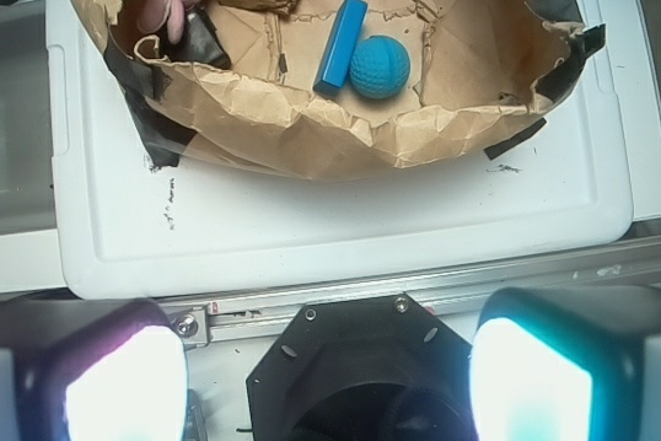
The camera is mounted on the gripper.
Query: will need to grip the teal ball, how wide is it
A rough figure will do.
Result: 4 cm
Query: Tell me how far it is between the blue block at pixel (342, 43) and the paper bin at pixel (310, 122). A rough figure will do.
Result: 12 cm or so.
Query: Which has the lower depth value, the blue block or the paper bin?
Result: Closer: the paper bin
